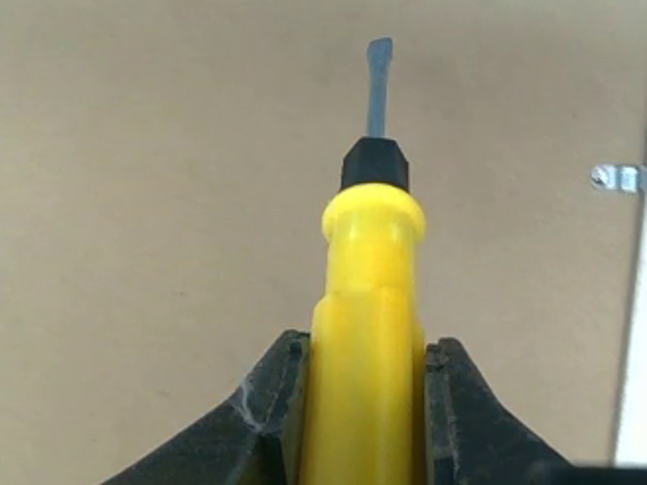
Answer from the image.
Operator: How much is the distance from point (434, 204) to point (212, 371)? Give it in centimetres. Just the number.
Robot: 10.7
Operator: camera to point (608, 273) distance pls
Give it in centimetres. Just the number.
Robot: 28.8
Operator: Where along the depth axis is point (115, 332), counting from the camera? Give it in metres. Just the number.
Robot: 0.333
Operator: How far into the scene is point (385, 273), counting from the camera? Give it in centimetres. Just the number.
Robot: 13.9
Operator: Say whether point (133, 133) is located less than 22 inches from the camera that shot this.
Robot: Yes
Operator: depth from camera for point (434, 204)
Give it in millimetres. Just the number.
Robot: 296
